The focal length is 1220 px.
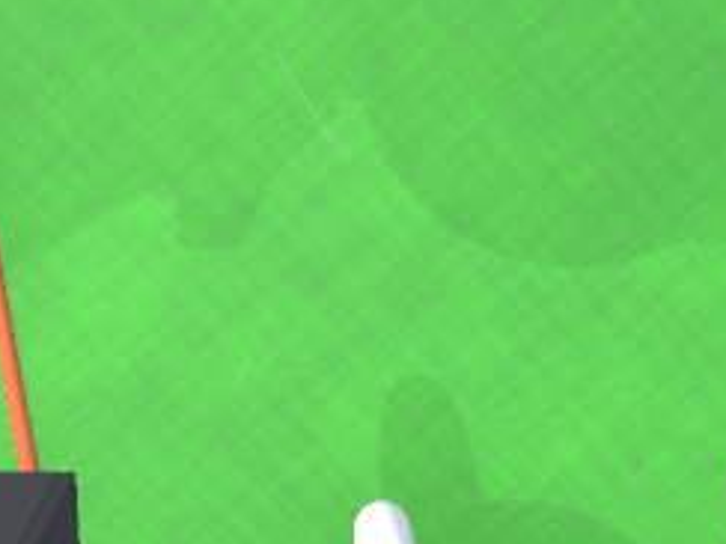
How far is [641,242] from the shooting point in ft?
0.84

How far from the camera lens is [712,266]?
0.26 metres

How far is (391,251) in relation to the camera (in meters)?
0.25

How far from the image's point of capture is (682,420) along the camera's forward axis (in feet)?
0.87

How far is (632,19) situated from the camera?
24.4 centimetres

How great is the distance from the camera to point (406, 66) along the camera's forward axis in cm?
24.5

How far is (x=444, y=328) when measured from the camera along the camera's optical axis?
25.8cm

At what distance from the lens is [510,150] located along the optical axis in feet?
0.82

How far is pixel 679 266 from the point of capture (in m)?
0.26

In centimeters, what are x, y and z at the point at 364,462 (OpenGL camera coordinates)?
(0.0, -4.1, -26.5)
